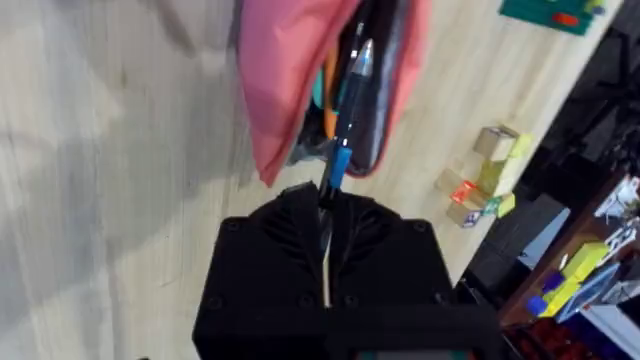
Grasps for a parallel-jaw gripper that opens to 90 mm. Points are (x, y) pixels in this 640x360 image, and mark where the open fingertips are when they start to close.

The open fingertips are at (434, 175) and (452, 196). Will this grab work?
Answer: Yes

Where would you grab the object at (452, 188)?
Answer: [[433, 202], [464, 158]]

